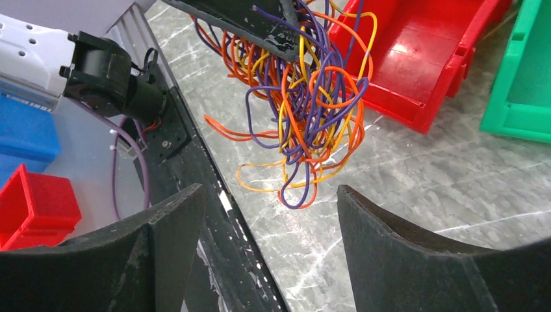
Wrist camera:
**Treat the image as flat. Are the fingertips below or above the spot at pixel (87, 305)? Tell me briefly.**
The fingertips appear above the spot at pixel (87, 305) in the image.

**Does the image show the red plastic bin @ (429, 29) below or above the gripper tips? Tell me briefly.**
The red plastic bin @ (429, 29) appears above the gripper tips in the image.

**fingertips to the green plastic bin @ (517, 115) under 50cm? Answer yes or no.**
Yes

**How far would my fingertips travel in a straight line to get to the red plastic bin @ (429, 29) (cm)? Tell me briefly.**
Around 28.7cm to the red plastic bin @ (429, 29).

